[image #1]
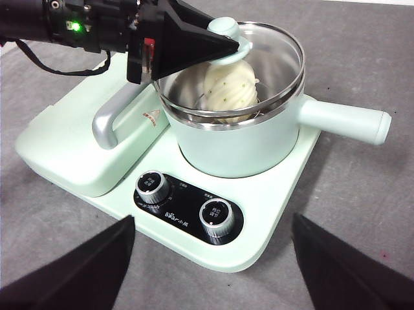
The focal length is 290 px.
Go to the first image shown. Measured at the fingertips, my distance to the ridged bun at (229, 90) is 21.7cm.
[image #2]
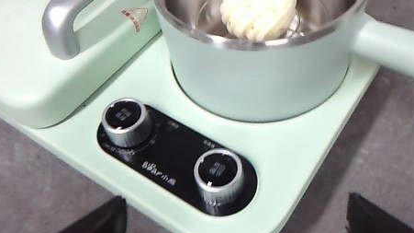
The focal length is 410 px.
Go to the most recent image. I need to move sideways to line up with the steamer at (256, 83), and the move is 1.4cm to the right.
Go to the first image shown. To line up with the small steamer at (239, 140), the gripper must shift right.
